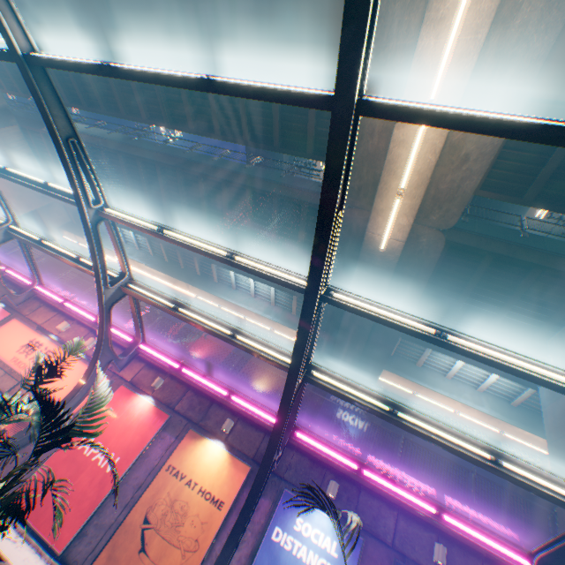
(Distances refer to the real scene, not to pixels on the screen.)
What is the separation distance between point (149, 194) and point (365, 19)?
2085cm

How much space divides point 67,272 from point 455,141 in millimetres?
20806

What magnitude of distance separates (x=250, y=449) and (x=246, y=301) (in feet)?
40.9

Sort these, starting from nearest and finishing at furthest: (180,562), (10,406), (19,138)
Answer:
1. (10,406)
2. (180,562)
3. (19,138)

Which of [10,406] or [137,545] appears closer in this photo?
[10,406]

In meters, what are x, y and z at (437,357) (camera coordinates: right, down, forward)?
(9.41, 4.53, 17.16)

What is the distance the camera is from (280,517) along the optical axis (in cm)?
863

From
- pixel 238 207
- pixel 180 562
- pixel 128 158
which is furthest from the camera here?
pixel 128 158

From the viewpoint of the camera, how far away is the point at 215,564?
22.6ft

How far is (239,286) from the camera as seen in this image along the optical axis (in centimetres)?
2253

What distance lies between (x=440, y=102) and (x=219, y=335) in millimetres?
9024

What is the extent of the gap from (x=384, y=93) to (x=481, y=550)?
13.8m

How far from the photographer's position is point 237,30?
400 inches

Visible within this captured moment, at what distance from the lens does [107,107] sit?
1770 centimetres

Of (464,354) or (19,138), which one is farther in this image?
(19,138)

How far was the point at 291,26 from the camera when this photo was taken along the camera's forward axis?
30.6 feet

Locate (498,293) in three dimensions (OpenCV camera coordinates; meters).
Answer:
(10.03, 0.51, 13.12)

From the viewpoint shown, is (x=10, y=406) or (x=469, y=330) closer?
(x=10, y=406)

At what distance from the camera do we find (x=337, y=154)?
4.03m

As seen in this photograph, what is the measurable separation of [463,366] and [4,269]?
26154mm

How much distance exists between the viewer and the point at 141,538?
8.22 metres

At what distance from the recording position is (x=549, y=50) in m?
6.61

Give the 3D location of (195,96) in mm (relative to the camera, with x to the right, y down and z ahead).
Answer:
(-4449, -9507, 14453)
